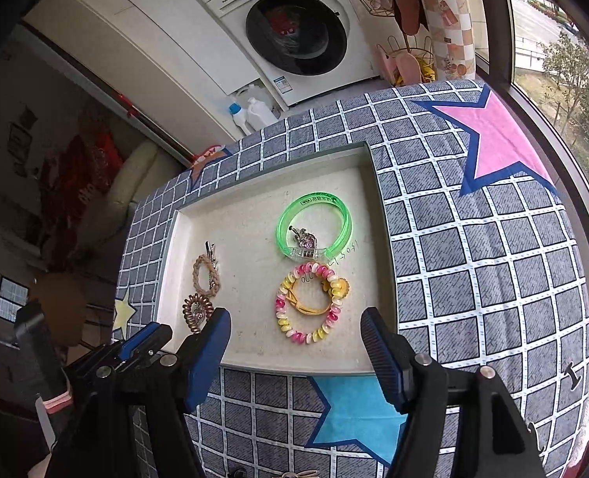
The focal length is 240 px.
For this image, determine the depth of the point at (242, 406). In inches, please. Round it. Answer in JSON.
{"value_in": 8}
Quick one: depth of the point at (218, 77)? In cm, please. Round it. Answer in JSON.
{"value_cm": 108}
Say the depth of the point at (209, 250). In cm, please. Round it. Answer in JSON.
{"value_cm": 29}
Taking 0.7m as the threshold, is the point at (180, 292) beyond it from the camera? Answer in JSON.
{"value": false}
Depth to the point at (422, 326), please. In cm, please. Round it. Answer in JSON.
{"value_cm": 16}
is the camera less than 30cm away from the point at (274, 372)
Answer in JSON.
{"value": true}
